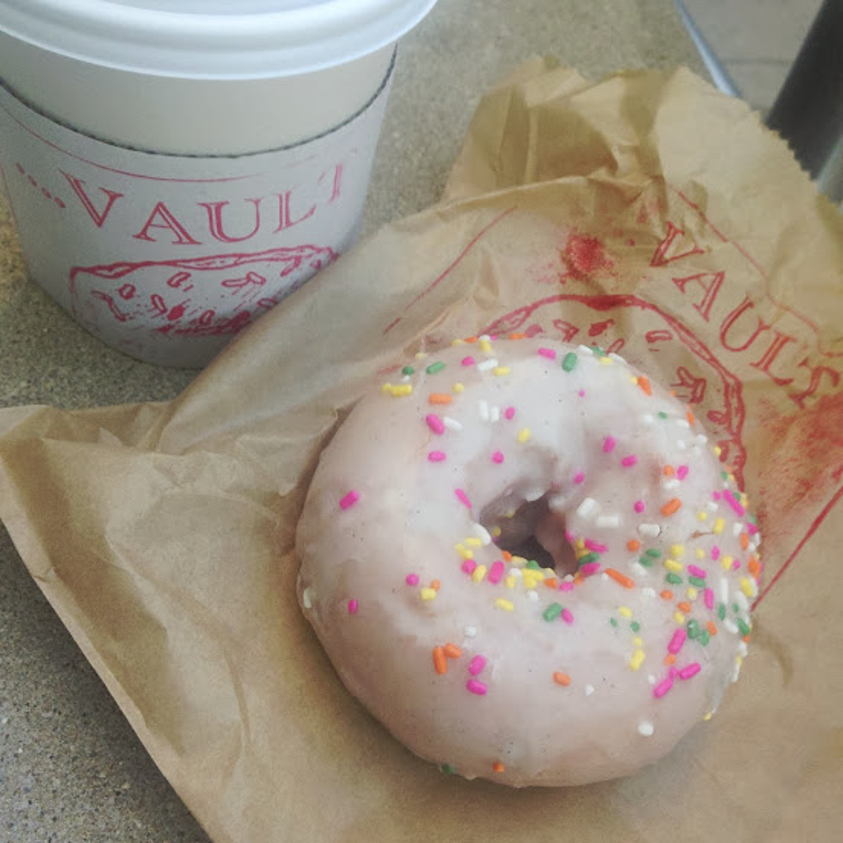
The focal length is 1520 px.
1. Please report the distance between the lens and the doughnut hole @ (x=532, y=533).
Around 328 millimeters
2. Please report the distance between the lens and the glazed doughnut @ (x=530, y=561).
Around 312 millimeters
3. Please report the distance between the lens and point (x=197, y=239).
Around 294 millimeters
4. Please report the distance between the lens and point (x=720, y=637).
Around 298 millimeters
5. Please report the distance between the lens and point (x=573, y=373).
Around 313 millimeters
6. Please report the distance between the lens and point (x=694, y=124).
Around 342 millimeters
